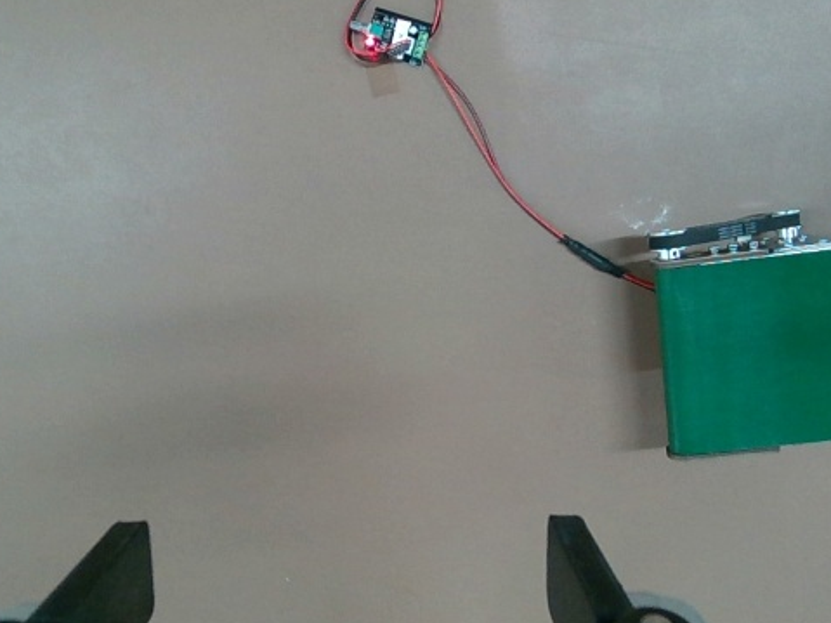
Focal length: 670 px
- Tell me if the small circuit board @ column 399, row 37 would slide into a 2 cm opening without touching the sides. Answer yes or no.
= no
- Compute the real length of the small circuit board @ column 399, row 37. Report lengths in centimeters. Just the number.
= 5.5
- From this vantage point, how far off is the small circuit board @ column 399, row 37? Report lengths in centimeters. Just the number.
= 54.3
